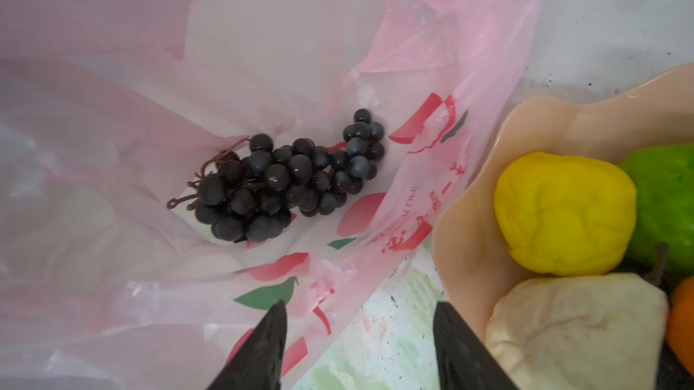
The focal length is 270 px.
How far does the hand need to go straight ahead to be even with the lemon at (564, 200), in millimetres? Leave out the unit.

54

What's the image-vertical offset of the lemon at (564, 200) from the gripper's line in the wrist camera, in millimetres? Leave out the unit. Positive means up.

9

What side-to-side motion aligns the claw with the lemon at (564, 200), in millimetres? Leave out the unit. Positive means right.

107

